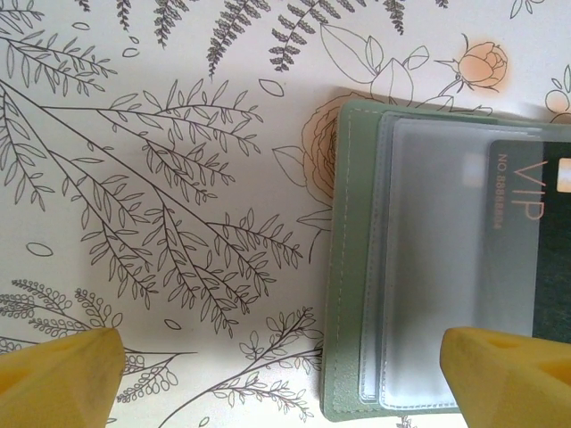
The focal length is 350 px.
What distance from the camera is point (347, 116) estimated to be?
111mm

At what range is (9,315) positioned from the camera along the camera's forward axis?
0.106 m

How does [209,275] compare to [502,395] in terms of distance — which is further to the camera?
[209,275]

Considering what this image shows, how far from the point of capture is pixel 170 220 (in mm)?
112

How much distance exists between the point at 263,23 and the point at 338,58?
0.091 ft

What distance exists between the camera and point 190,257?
0.113 meters

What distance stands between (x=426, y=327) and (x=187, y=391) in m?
0.080

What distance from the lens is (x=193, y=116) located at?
0.113 meters

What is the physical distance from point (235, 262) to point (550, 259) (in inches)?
4.12

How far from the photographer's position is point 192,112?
0.370 ft

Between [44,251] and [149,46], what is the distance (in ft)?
0.239

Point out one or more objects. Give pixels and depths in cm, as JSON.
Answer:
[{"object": "dark credit card", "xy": [526, 250], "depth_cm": 11.4}, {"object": "card holder", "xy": [343, 267], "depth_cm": 11.3}]

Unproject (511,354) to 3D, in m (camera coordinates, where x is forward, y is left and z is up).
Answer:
(0.074, -0.048, -0.030)

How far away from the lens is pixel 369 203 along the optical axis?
11.0 centimetres

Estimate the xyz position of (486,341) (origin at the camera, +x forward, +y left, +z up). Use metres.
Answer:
(0.081, -0.047, -0.030)

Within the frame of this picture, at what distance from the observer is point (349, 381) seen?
0.114 metres

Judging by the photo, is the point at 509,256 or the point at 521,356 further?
the point at 509,256
